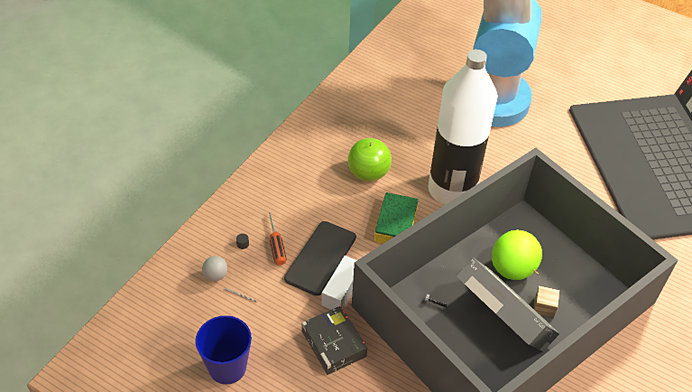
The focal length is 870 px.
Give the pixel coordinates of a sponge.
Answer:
(395,216)

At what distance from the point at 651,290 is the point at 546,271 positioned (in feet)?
0.585

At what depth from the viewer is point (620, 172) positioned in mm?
1602

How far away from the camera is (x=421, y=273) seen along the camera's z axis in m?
1.453

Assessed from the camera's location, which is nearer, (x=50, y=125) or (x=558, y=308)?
(x=558, y=308)

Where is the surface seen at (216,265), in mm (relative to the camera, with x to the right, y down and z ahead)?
(-209, 112, 1406)

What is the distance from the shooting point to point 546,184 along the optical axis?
58.75 inches

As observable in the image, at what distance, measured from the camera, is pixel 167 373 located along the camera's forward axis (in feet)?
4.332

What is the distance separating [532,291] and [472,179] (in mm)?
219

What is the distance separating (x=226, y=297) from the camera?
141.3 centimetres

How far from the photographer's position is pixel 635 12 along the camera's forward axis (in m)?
1.937

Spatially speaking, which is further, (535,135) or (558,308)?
(535,135)

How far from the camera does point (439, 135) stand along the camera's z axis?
1456mm

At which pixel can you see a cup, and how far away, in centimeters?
[224, 347], 133.5 centimeters

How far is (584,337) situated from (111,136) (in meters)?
1.891

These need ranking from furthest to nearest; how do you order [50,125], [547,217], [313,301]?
[50,125], [547,217], [313,301]

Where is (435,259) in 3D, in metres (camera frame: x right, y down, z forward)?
(0.151, 0.108, 1.472)

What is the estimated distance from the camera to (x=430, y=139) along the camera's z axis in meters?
1.660

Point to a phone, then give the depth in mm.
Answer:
[319,257], 1460 mm

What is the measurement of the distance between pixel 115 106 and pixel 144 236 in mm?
562
